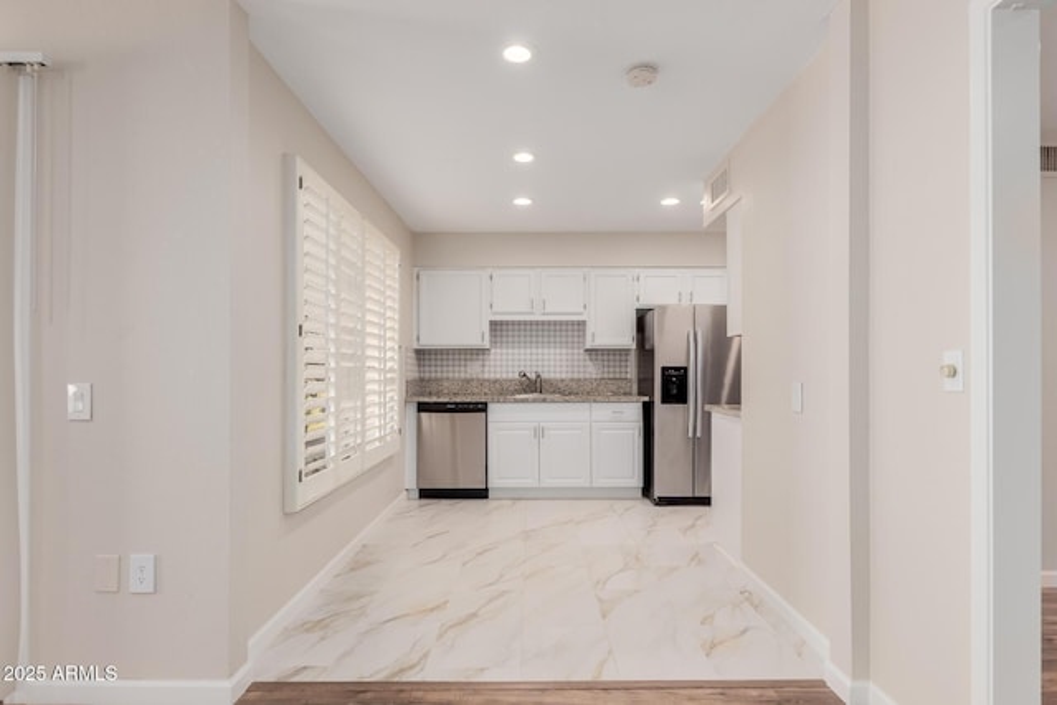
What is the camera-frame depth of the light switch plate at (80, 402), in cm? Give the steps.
Opposite edges: (79, 382), (79, 421)
Physical span across the view ≈ 12.9 cm
Span in pixels = 421 - 382 = 39 px
Focal length ≈ 640 px
Distance from the camera = focal length * physical span / span in pixels = 640 * 12.9 / 39 = 211.7 cm
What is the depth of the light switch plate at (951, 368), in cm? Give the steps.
Opposite edges: (951, 350), (951, 391)
Physical span across the view ≈ 11.0 cm
Span in pixels = 391 - 350 = 41 px
Distance from the camera = focal length * physical span / span in pixels = 640 * 11.0 / 41 = 171.7 cm
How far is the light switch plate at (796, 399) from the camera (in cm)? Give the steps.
Opposite edges: (797, 381), (797, 414)
Physical span across the view ≈ 13.5 cm
Span in pixels = 414 - 381 = 33 px
Distance from the camera = focal length * physical span / span in pixels = 640 * 13.5 / 33 = 261.8 cm
